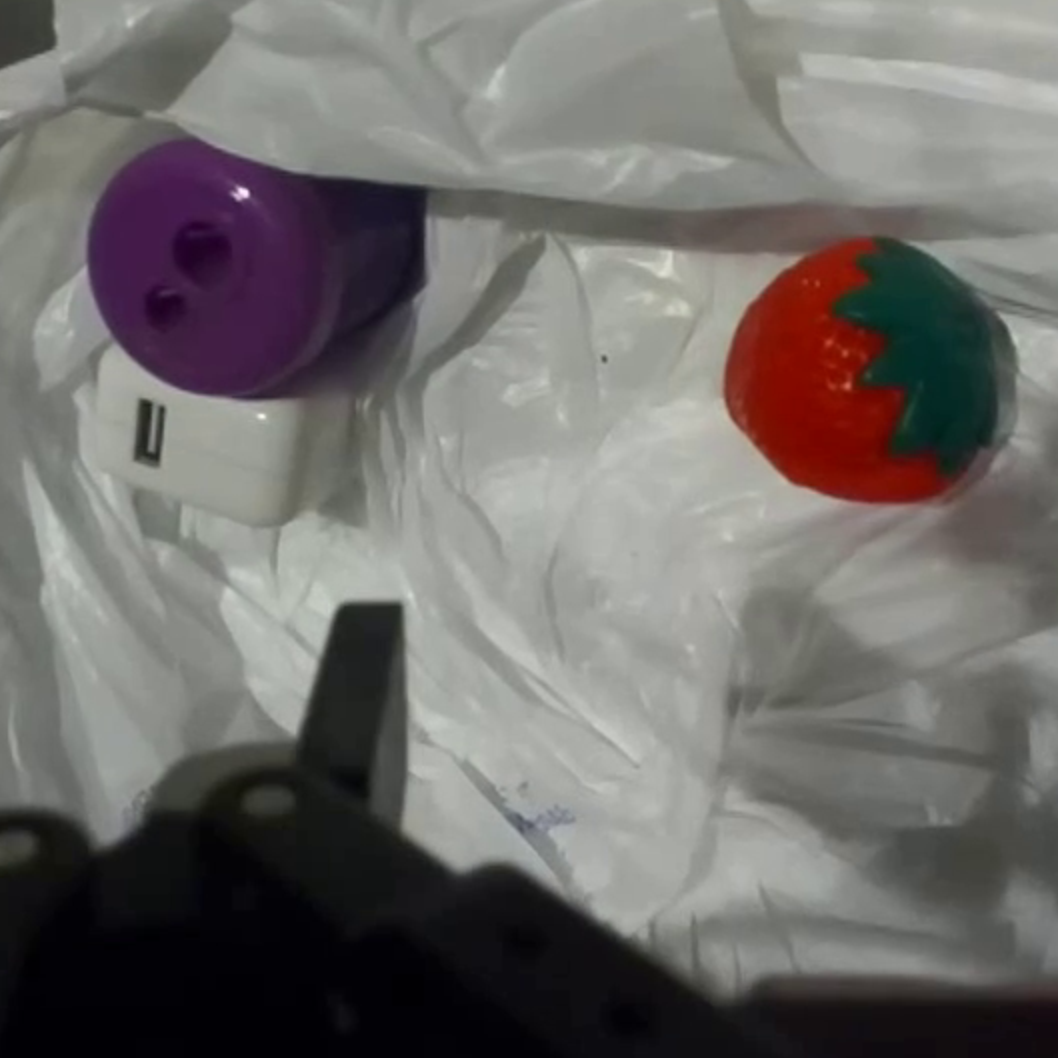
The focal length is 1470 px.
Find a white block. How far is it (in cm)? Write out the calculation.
Pixel: (219, 457)
Edge pixels: (82, 416), (347, 467)
Size in pixels = √((347 − 82)² + (467 − 416)²) = 270 px
True size ≈ 5.3 cm
Depth = focal length × true size / size in pixels = 1470 × 5.3 / 270 = 28.9 cm
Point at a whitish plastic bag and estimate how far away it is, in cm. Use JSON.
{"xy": [563, 47], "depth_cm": 22.1}
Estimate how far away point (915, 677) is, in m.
0.285
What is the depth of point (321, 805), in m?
0.115
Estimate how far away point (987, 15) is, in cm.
23.2
